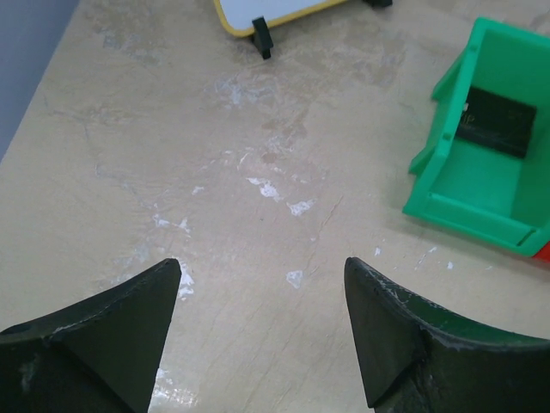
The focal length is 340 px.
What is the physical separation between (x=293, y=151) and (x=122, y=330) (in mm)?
284

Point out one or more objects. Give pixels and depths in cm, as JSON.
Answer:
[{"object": "green bin", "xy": [481, 185], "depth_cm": 33.9}, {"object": "black card", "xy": [494, 125], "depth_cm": 34.8}]

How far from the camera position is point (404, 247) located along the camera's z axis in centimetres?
32.7

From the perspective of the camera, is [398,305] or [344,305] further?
[344,305]

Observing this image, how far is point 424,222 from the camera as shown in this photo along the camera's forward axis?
1.091ft

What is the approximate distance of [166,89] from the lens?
37.4 centimetres

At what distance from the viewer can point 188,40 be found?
389 mm

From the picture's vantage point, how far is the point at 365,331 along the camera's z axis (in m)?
0.114

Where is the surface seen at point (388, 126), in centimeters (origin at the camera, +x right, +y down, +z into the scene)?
(11.7, -8.8, 35.7)

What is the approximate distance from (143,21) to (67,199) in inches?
9.00

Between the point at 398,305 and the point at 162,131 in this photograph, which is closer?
the point at 398,305

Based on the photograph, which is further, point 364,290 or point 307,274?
point 307,274

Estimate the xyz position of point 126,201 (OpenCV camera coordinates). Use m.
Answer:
(-0.158, -0.008, 0.344)

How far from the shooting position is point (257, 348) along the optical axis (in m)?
0.309

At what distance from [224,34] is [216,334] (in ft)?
1.084

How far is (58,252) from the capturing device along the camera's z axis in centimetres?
33.3

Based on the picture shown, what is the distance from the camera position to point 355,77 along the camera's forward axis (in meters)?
0.372

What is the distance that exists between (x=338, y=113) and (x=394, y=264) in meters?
0.169
